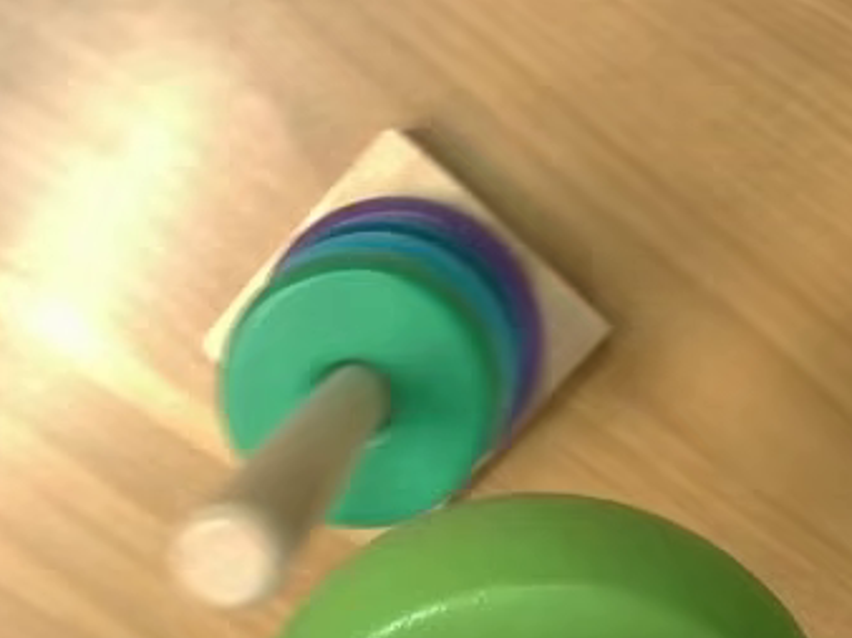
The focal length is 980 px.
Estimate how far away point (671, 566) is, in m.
0.080
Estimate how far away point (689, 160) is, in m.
0.289
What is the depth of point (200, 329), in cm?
29.6
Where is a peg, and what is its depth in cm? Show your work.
Pixel: (301, 475)
Opposite edges: (253, 452), (324, 521)
Size in pixels = √((324 - 253)² + (521 - 452)²) = 99 px
Actual size ≈ 1.5 cm
Depth = focal length × actual size / size in pixels = 980 × 1.5 / 99 = 14.8 cm
